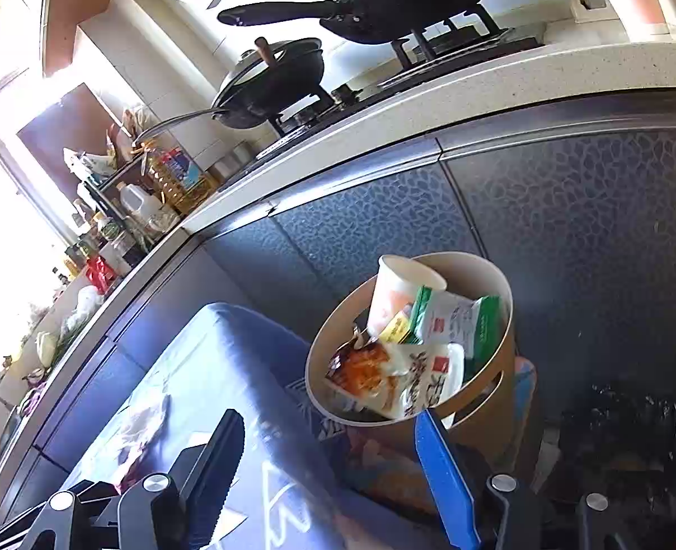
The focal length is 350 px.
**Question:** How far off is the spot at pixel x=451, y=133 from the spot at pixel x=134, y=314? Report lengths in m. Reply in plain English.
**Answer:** Straight line: 0.839m.

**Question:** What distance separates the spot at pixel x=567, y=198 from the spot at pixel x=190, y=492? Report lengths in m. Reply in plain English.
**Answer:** That's roughly 0.396m.

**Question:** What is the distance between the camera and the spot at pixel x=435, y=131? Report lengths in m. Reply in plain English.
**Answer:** Roughly 0.351m from the viewpoint.

